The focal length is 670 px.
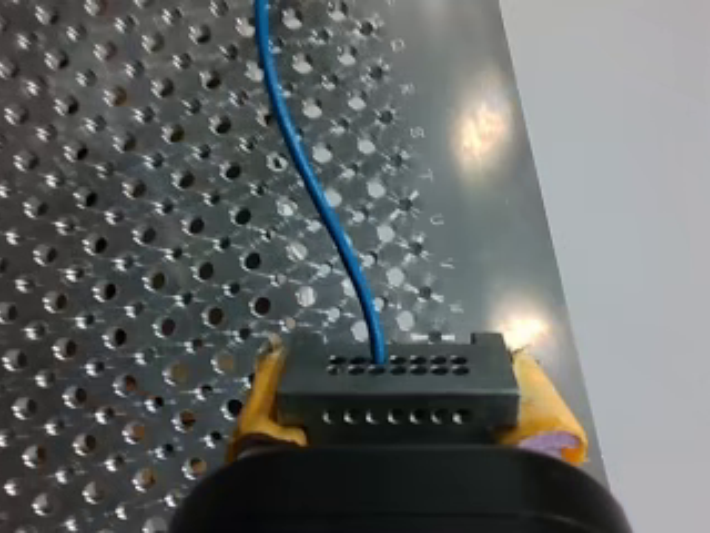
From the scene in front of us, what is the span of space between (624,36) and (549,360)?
0.505 ft

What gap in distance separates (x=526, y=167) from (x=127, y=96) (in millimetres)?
175

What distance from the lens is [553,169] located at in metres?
0.301

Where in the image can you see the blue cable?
(302, 167)

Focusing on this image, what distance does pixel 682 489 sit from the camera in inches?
11.66

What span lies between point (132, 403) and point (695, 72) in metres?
0.292

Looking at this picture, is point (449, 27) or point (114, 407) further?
point (449, 27)

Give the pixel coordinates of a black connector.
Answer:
(398, 376)

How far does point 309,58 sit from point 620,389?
20.3 centimetres

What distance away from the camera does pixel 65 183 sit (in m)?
0.286

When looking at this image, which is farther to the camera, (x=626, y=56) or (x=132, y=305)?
(x=626, y=56)

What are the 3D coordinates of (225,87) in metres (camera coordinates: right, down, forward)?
(-0.055, -0.076, 0.292)

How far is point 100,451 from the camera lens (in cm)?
27.7

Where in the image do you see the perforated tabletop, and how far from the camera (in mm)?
(78, 223), 284 mm

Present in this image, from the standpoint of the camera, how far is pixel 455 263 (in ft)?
0.959

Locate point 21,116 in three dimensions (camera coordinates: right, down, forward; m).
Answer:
(-0.140, -0.063, 0.290)

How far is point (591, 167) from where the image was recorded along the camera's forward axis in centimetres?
30.3

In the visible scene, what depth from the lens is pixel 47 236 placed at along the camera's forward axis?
0.929ft

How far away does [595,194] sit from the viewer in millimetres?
302
